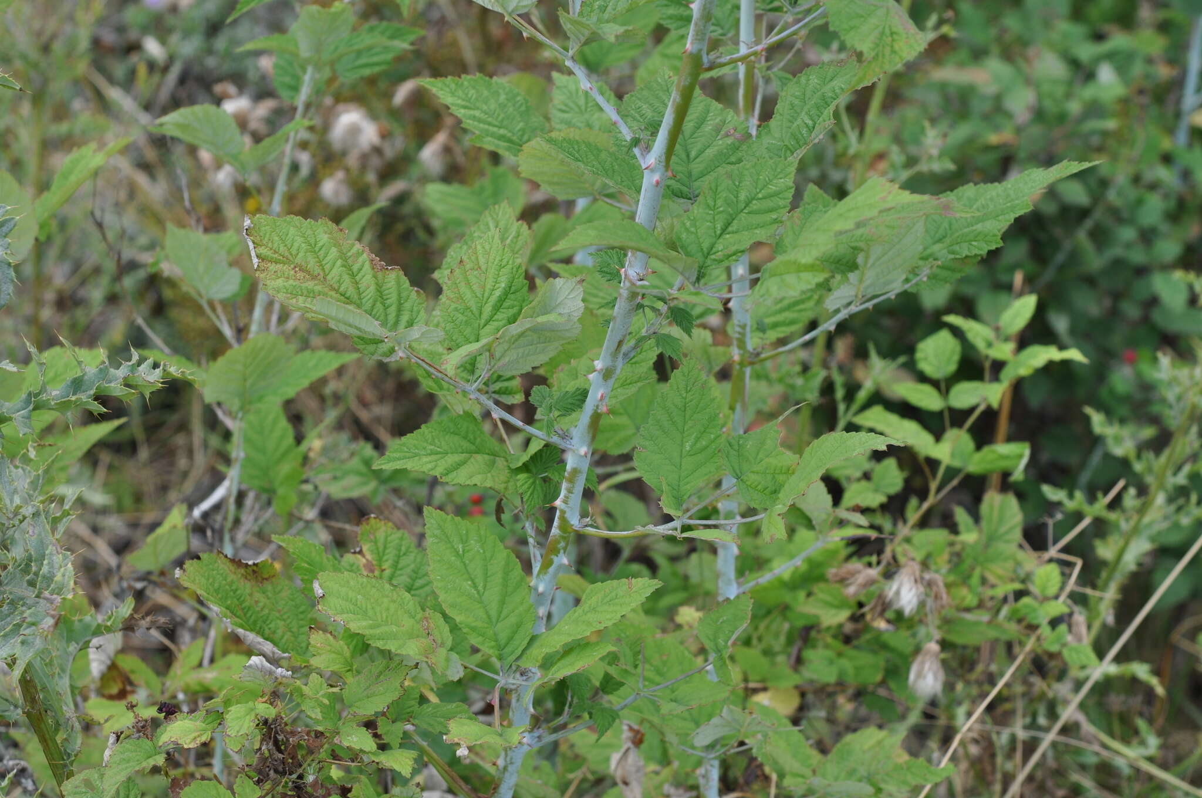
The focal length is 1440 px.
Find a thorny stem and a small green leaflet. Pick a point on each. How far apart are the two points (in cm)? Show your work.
Thorny stem: pixel (282, 188), depth ≈ 70.0 cm
Small green leaflet: pixel (337, 281), depth ≈ 48.9 cm
Difference across the image ≈ 9.1 cm
Depth difference = 70.0 − 48.9 = 21.1 cm
Distance = √(difference across the image² + depth difference²) = √(9.1² + 21.1²) = 23.0 cm
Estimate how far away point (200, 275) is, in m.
0.699
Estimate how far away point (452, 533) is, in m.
0.519
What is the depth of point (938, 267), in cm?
55.8
